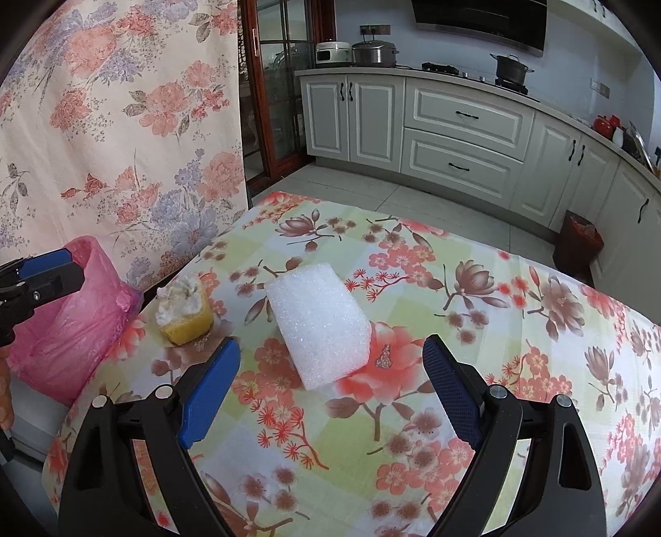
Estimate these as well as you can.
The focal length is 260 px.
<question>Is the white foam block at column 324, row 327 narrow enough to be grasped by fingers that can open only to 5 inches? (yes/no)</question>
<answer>yes</answer>
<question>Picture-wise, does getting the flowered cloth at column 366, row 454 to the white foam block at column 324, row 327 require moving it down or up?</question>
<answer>up</answer>
